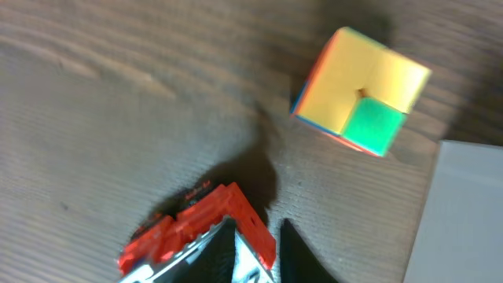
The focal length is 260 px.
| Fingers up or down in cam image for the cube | up |
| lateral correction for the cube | right |
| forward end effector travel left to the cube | 0.056 m |
